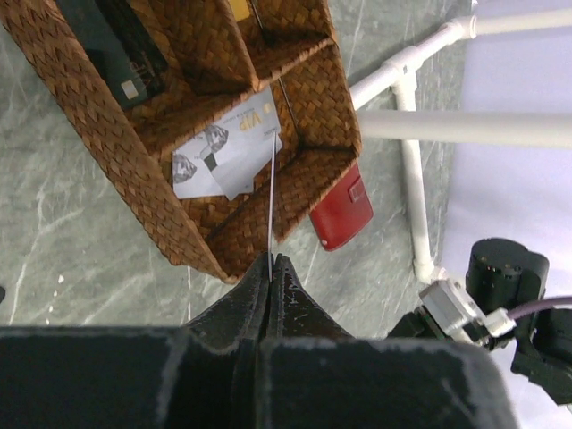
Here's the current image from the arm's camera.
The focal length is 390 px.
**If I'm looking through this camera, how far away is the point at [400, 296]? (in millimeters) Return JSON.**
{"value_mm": 670}

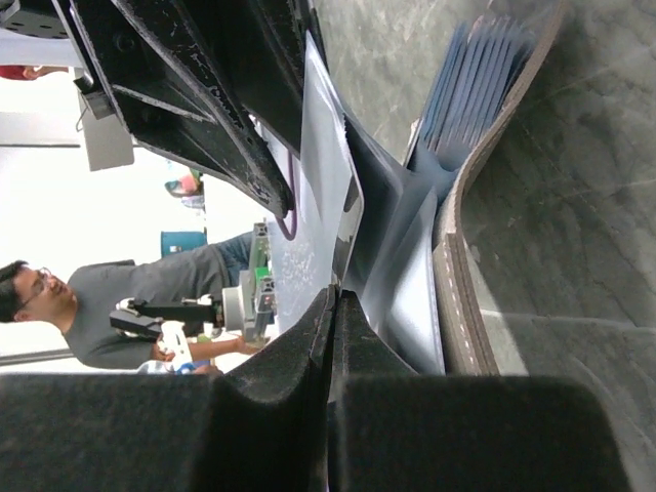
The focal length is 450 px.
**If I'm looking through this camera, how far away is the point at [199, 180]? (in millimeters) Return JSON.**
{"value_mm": 3081}

